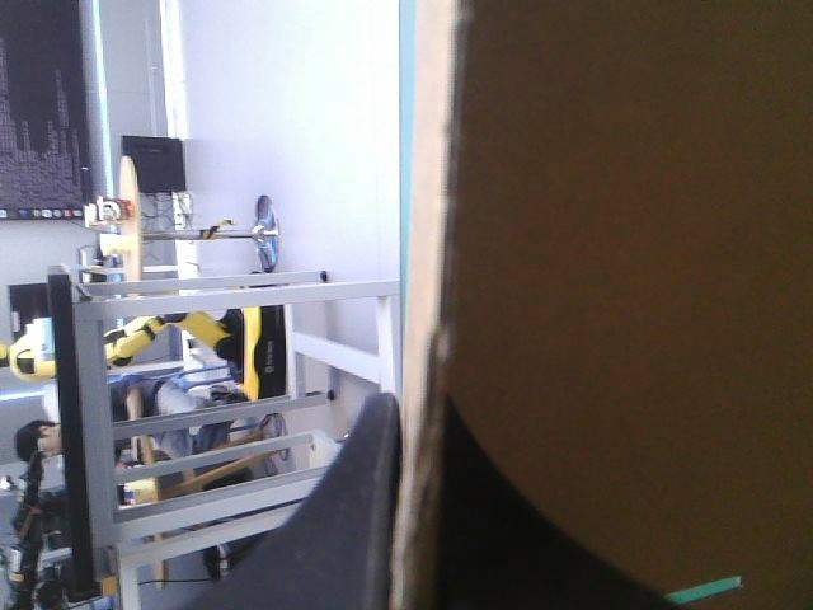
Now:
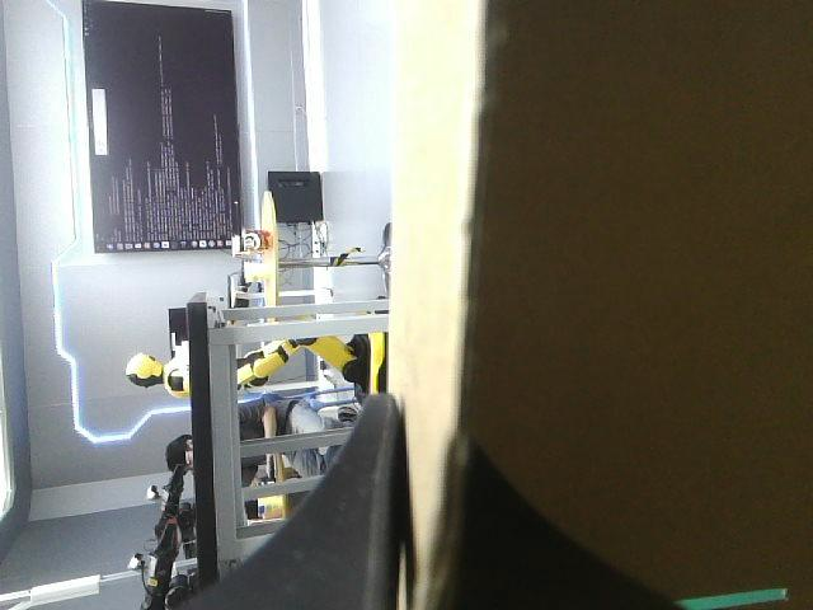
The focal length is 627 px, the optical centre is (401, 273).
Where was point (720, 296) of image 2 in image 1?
out of view
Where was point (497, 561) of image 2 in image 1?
on the gripper
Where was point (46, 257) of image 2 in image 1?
out of view
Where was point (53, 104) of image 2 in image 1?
out of view
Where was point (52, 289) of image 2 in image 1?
out of view
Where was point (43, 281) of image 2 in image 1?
out of view
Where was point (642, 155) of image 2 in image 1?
out of view
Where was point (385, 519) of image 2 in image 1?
on the gripper
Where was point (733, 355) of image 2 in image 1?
out of view
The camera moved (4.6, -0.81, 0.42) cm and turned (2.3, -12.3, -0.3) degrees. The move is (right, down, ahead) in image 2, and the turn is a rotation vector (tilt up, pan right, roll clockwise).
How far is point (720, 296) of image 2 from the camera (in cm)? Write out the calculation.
Same point in image 1: out of view, so can't triangulate
Depth ≈ 7.9 cm
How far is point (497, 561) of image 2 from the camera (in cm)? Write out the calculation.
Same point in image 1: it moves with the camera, so can't triangulate
Depth ≈ 6.6 cm
